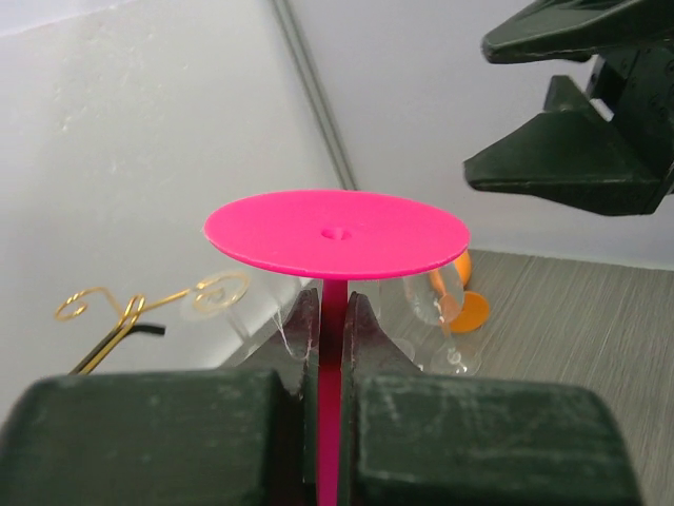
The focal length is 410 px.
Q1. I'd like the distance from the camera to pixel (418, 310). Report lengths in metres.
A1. Roughly 0.498 metres.

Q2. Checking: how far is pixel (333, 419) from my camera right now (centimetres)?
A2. Roughly 11.8 centimetres.

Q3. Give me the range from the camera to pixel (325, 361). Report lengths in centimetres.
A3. Roughly 11.9 centimetres.

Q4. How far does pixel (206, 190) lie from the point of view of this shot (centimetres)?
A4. Roughly 73.5 centimetres.

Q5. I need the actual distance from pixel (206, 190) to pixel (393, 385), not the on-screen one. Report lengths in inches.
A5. Roughly 29.5 inches.

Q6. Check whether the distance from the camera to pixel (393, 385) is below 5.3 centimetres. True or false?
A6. True.

